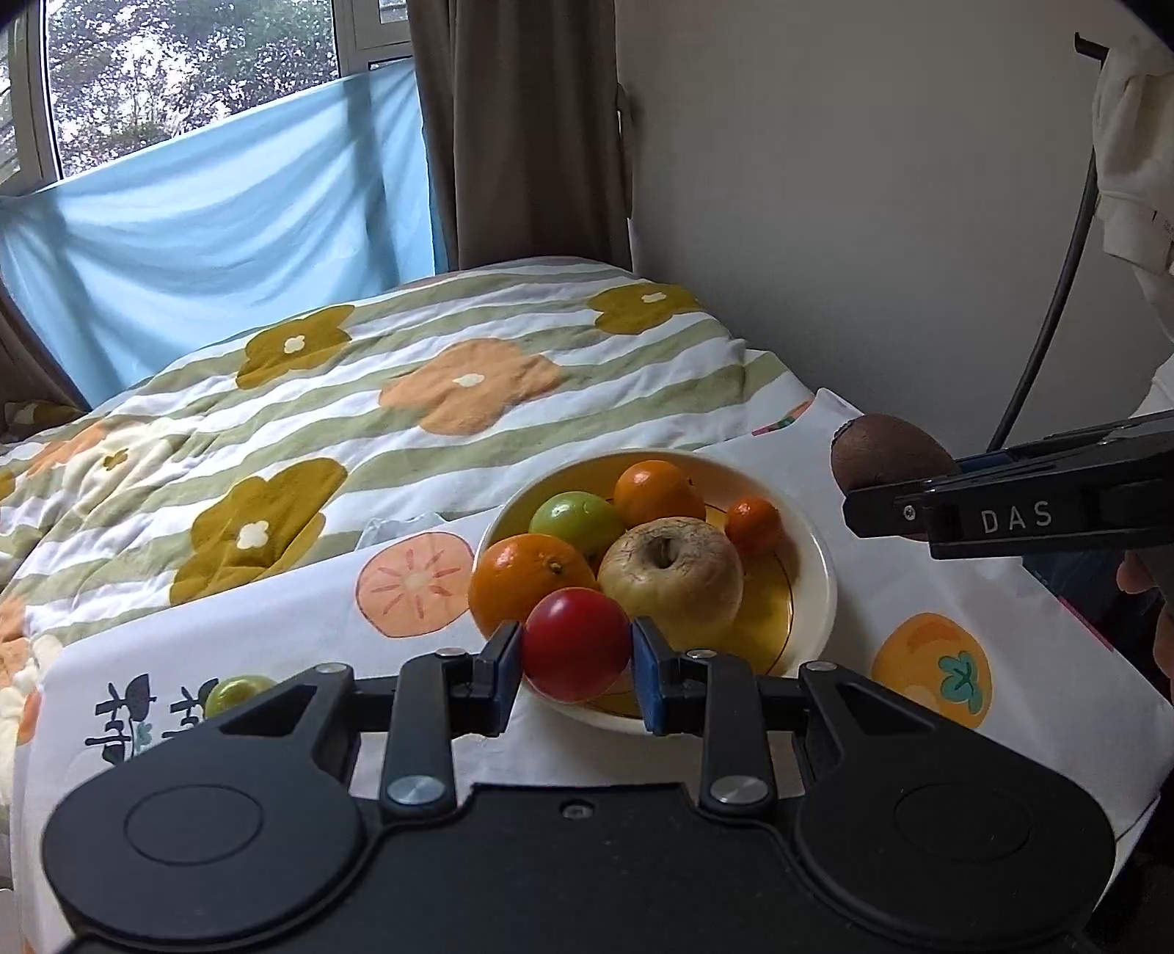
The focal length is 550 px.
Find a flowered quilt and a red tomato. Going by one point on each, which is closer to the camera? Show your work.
Flowered quilt: at (254, 459), depth ≈ 74.8 cm
Red tomato: at (577, 641), depth ≈ 13.7 cm
Depths: 13.7 < 74.8
Closer to the camera: red tomato
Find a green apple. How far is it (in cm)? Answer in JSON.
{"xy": [580, 518], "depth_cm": 29.5}
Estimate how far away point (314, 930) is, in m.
0.037
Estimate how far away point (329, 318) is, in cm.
105.3
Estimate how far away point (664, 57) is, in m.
0.928
